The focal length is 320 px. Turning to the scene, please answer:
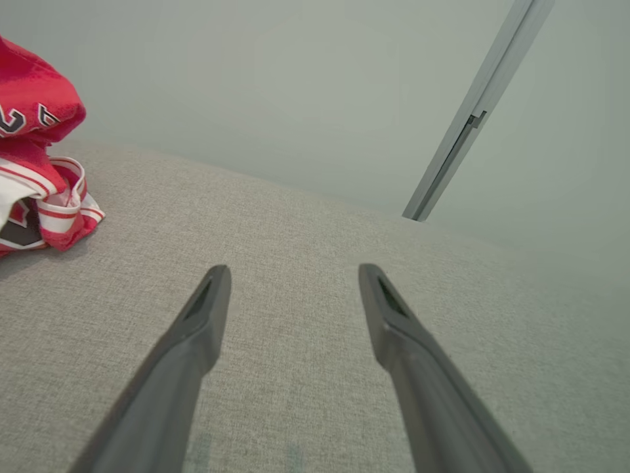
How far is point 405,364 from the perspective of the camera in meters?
0.070

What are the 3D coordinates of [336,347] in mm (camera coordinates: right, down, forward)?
(15, 77, 220)

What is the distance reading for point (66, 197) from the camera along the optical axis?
0.690 ft

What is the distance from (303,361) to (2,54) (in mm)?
276

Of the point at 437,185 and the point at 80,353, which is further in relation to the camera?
the point at 437,185

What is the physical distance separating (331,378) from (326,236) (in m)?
0.165

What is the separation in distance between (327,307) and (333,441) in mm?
97

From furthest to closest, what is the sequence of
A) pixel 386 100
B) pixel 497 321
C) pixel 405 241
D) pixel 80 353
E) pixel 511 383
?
pixel 386 100, pixel 405 241, pixel 497 321, pixel 511 383, pixel 80 353

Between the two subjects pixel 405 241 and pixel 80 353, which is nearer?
pixel 80 353

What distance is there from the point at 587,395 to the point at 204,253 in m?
0.336

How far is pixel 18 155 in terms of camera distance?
0.645 feet

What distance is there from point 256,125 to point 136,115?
0.798 ft

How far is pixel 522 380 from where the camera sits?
0.808 ft

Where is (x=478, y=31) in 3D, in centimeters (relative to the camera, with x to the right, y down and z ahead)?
(29.0, -36.4, 58.1)

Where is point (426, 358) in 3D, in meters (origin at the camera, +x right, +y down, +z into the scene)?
(0.024, 0.026, 0.069)

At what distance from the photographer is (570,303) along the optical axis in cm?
38.6

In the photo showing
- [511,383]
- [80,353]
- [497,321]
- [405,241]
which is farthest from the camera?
[405,241]

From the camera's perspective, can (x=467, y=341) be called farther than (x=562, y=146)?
No

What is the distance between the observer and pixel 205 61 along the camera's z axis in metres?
0.596

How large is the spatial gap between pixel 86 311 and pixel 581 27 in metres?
0.840

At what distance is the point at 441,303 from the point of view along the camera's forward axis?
0.297m

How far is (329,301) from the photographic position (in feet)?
0.833

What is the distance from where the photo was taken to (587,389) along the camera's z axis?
0.858ft
